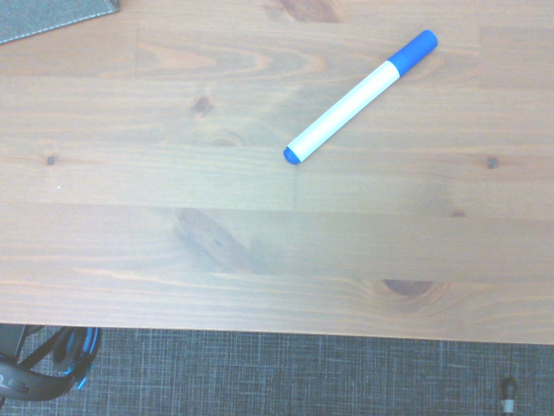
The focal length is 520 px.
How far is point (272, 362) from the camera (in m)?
1.042
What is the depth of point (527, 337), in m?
0.364
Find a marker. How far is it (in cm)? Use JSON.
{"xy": [401, 62], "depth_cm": 36.0}
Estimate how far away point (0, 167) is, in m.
0.380
